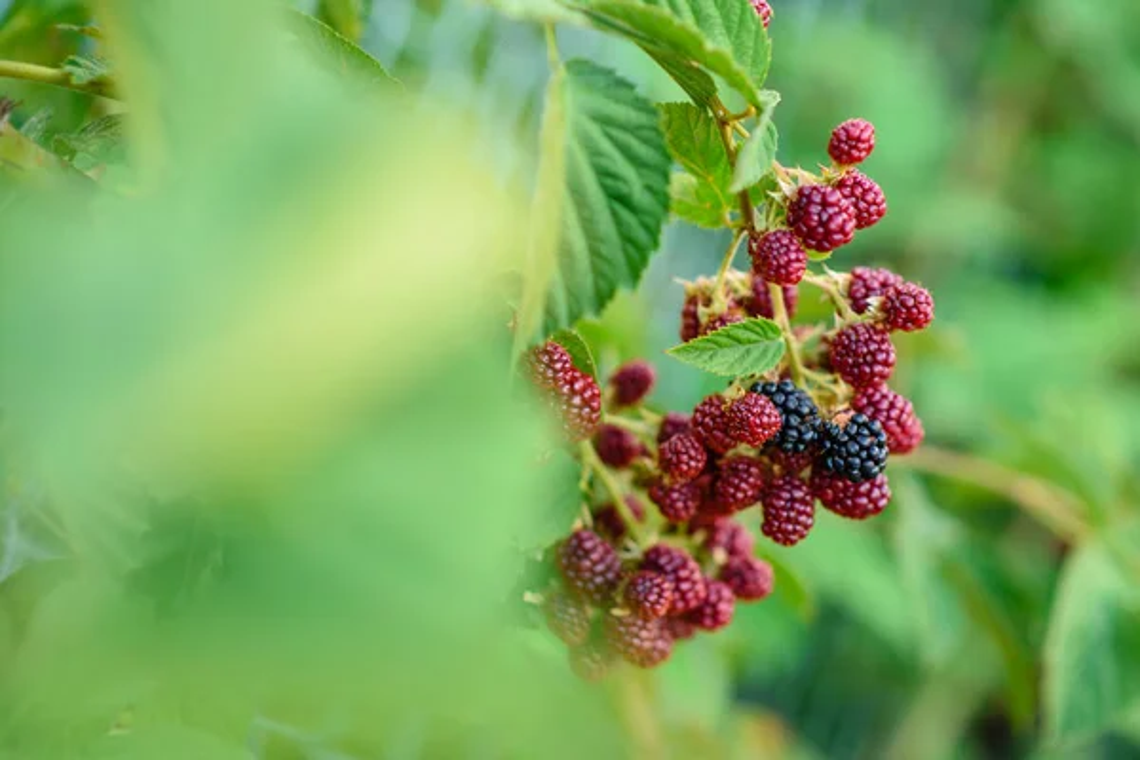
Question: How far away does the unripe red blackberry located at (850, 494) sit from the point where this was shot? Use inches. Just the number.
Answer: 19.0

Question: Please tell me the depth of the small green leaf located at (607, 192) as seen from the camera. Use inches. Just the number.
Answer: 15.8

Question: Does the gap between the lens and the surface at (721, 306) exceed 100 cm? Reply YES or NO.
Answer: NO

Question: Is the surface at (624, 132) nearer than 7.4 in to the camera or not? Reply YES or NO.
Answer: NO

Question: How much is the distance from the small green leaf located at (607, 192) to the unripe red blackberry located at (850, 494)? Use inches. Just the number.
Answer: 5.2

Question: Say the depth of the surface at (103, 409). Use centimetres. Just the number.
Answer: 26.7

